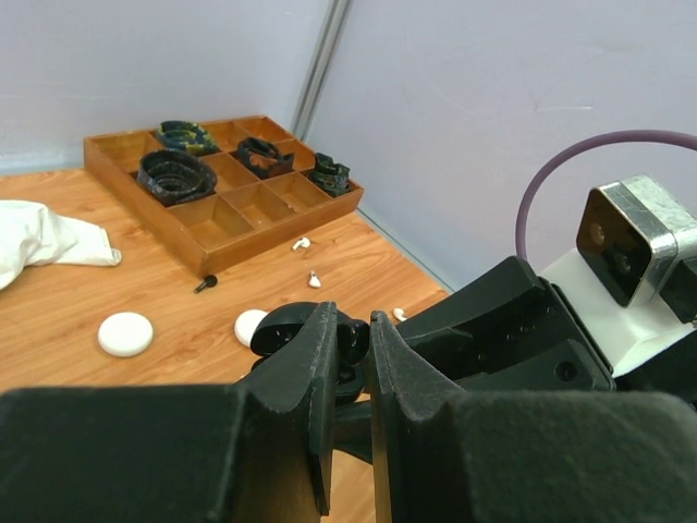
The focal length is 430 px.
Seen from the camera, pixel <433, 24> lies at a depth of 69.3 centimeters.
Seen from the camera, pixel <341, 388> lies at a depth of 17.1 centimeters.
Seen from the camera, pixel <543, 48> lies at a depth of 60.7 centimeters.
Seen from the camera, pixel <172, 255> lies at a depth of 54.1 centimeters.
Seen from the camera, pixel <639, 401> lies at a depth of 3.4 centimeters.
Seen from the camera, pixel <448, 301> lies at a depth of 20.3 centimeters.
